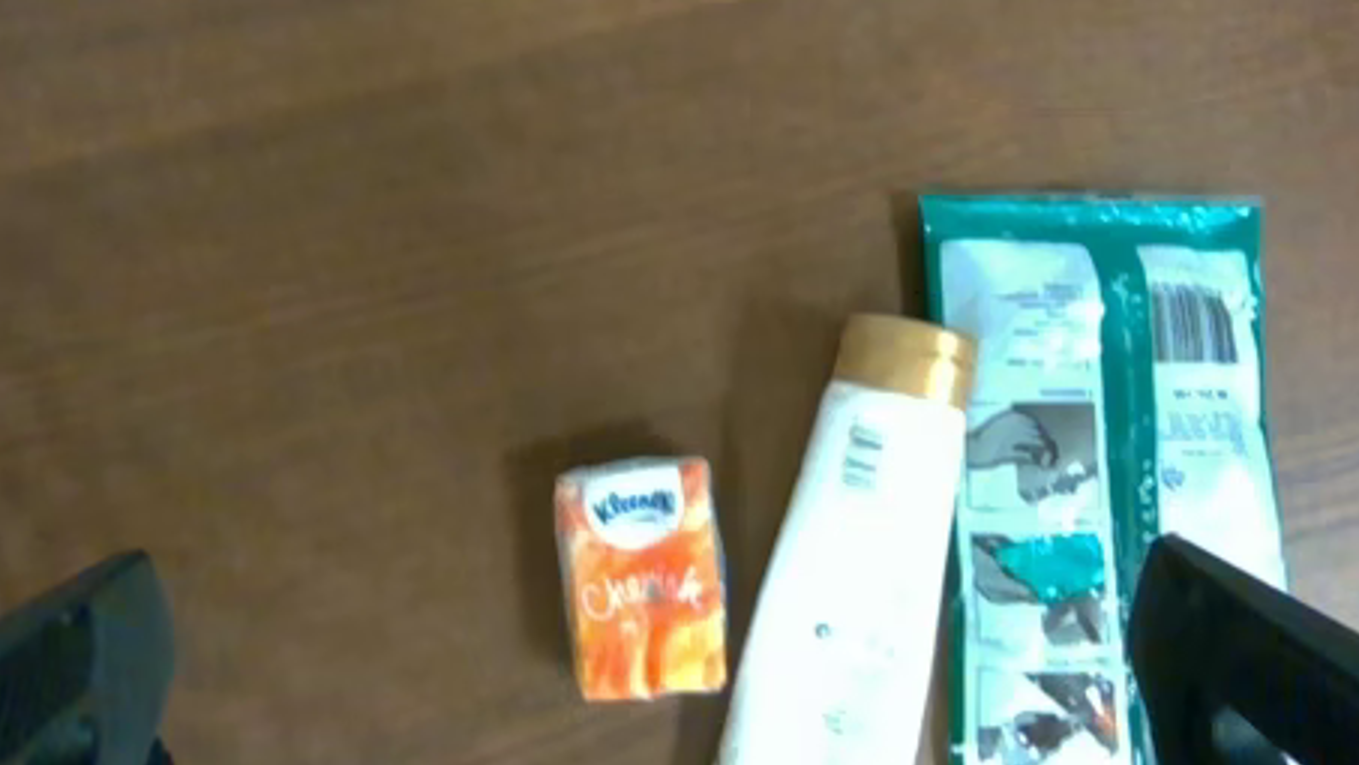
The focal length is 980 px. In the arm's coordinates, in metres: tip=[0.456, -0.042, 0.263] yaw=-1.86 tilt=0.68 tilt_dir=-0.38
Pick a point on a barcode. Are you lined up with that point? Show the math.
Barcode: at (1189, 310)
Spot straight below the gripper: (599, 510)
Offset right in the image ≈ 0.228 m
Offset up in the image ≈ 0.076 m
Image right, in the arm's axes = (cos(yaw), sin(yaw)) = (cos(-1.86), sin(-1.86)) = (-0.285, -0.958)
Image up, in the arm's axes = (-sin(yaw), cos(yaw)) = (0.958, -0.285)
Move = offset right * image right + offset up * image up = 0.228 * (-0.285, -0.958) + 0.076 * (0.958, -0.285) = (0.008, -0.240) m
Target = tip + move = (0.456, -0.042) + (0.008, -0.240) = (0.464, -0.282) m
Length of the move = sqrt(0.008^2 + (-0.240)^2) = 0.240 m
Lined up (within 0.02 m)? 0.240 >= 0.02, so no
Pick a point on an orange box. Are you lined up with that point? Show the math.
Orange box: at (637, 529)
Spot straight below the gripper: (599, 510)
Offset right in the image ≈ 0.013 m
Offset up in the image ≈ -0.006 m
Image right, in the arm's axes = (cos(yaw), sin(yaw)) = (cos(-1.86), sin(-1.86)) = (-0.285, -0.958)
Image up, in the arm's axes = (-sin(yaw), cos(yaw)) = (0.958, -0.285)
Move = offset right * image right + offset up * image up = 0.013 * (-0.285, -0.958) + (-0.006) * (0.958, -0.285) = (-0.009, -0.011) m
Target = tip + move = (0.456, -0.042) + (-0.009, -0.011) = (0.447, -0.053) m
Length of the move = sqrt((-0.009)^2 + (-0.011)^2) = 0.014 m
Lined up (within 0.02 m)? 0.014 < 0.02, so yes
